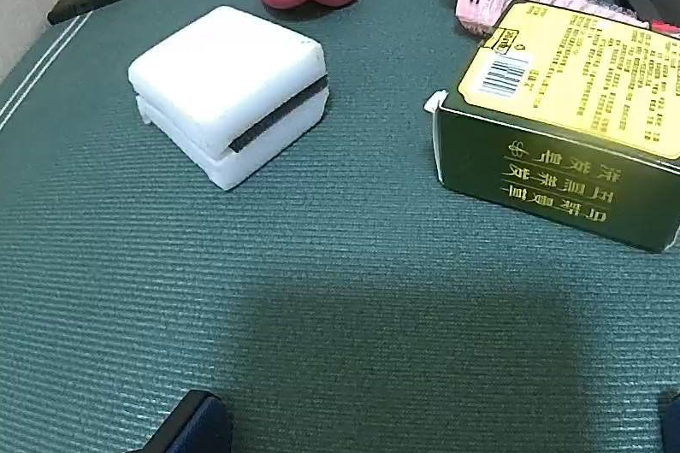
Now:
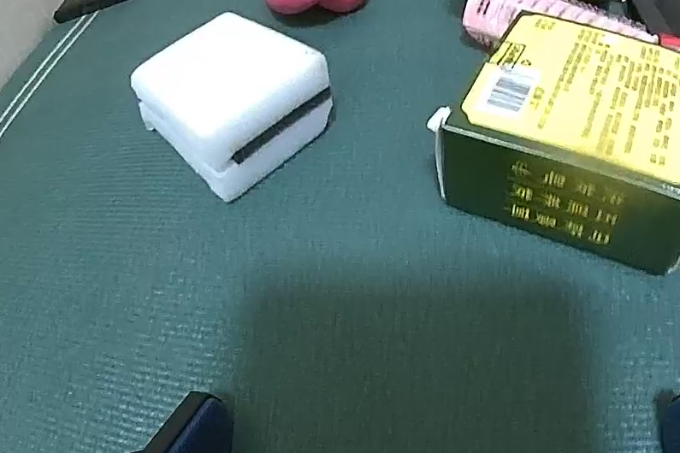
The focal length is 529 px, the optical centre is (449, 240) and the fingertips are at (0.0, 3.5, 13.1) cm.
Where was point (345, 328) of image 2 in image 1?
[344, 323]
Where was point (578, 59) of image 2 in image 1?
[571, 43]
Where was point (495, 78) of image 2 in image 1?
[490, 61]
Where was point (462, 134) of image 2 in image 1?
[459, 115]
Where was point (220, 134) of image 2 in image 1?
[217, 123]
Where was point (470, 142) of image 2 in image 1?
[468, 122]
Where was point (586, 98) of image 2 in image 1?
[580, 79]
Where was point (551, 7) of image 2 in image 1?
out of view
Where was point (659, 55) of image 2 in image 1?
[650, 39]
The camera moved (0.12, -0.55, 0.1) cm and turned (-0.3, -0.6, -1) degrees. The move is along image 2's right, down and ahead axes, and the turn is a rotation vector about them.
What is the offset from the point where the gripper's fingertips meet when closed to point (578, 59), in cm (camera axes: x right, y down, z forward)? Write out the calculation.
Same point in image 1: (571, 43)
Lens distortion: too large to triangulate
Depth by eye ~ 14.2 cm
Right of the camera ~ 3.7 cm
Down from the camera ~ -5.2 cm
From the fingertips = (right, down, depth) - fingertips = (3.7, -5.2, 14.2) - (0.0, 3.5, 13.1) = (3.7, -8.7, 1.1) cm
Between the fingers? no
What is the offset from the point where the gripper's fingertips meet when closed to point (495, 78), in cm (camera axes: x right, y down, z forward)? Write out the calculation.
Same point in image 1: (490, 61)
Lens distortion: too large to triangulate
Depth by eye ~ 13.9 cm
Right of the camera = (x - centre x) * depth / focal length = (495 - 449) * 13.9 / 529 = 1.2 cm
Down from the camera = (y - centre y) * depth / focal length = (78 - 240) * 13.9 / 529 = -4.3 cm
From the fingertips = (right, down, depth) - fingertips = (1.2, -4.3, 13.9) - (0.0, 3.5, 13.1) = (1.2, -7.8, 0.8) cm
Between the fingers? no
